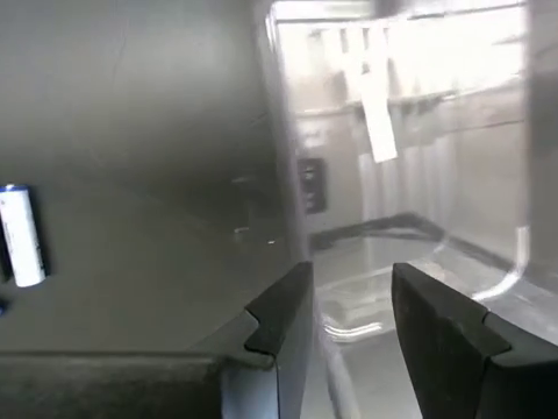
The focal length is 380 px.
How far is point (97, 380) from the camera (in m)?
0.035
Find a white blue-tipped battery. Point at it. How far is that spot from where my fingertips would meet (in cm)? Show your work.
Where the fingertips would meet: at (352, 278), depth ≈ 11.0 cm
White blue-tipped battery: at (13, 193), depth ≈ 15.5 cm
Ahead = object depth - fingertip depth = 15.5 - 11.0 = 4.5 cm
Right of the fingertips ≈ -13.7 cm
Down from the fingertips ≈ -2.7 cm
Straight-line distance = sqrt(ahead^2 + right^2 + down^2) = sqrt(4.5^2 + (-13.7)^2 + (-2.7)^2) = 14.7 cm
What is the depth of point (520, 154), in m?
0.229
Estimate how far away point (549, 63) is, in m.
0.221
